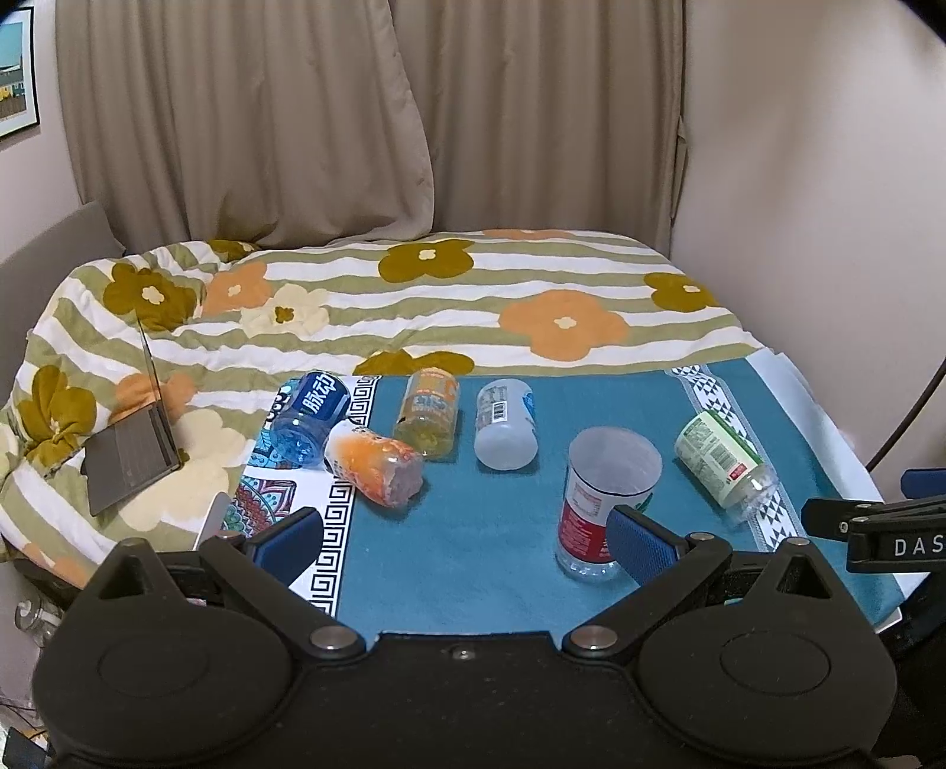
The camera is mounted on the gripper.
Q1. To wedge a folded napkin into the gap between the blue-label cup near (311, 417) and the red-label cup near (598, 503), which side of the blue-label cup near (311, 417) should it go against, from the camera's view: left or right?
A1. right

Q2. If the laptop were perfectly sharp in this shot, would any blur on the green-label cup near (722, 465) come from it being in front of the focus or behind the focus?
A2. in front of the focus

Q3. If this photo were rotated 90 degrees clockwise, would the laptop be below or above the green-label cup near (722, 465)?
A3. above

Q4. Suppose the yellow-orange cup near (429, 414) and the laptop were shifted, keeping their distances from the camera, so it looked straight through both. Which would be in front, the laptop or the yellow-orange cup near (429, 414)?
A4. the yellow-orange cup

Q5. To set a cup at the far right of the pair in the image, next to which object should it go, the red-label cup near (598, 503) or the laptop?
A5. the red-label cup

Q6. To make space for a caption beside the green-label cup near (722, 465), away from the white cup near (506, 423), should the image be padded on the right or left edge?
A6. right

